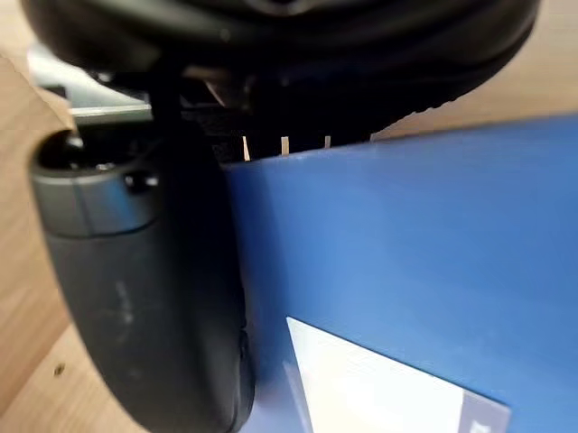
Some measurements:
**I want to know how far the spot at pixel (359,231) is from the spot at pixel (305,152). I need it in centimetres. Tell me briefly.**
It's about 2.4cm.

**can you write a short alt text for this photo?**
a close-up from a gripper camera of black hardware over a flat blue item with a white patch.

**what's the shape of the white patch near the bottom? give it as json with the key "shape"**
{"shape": "four-sided, cut off by the photo's edge"}

**Depth to the spot at pixel (377,321), please. I need it in centimetres. Tell me briefly.**
Maybe 6.9cm.

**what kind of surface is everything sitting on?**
a light wood-look surface

**What is the true 3D distance from the blue folder near (407,253) to the white label near (380,387)? I need it in centimetres. Tell me briefly.**
4.2cm or so.

